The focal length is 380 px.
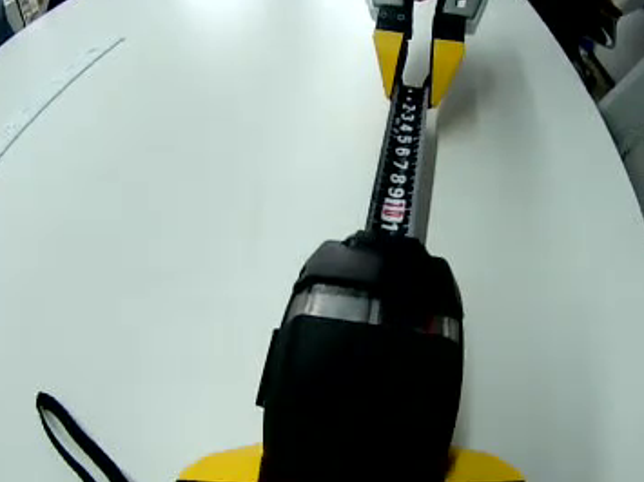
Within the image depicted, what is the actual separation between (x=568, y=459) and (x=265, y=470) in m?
0.14

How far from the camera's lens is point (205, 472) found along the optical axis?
0.09 metres

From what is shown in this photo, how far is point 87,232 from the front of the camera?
8.30 inches

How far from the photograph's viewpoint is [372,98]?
28.4cm

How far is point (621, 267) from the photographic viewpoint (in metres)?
0.19

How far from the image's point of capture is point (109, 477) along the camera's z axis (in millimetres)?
125

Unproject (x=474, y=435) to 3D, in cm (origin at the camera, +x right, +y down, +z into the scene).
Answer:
(6.3, 8.2, 13.7)

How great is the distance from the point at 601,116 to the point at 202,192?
1.280 ft

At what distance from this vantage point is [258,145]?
0.818ft

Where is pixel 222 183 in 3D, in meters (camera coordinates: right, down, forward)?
(-0.061, -0.035, 0.228)

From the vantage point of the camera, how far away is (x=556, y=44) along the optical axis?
40.4 cm

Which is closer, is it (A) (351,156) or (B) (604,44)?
(A) (351,156)

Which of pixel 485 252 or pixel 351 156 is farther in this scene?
pixel 351 156

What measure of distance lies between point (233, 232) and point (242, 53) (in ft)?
0.76

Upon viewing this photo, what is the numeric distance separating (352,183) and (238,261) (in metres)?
0.08

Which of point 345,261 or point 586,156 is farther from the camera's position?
point 586,156

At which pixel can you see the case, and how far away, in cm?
(361,374), 7.8 cm

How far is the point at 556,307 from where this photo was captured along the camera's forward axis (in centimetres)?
17.2
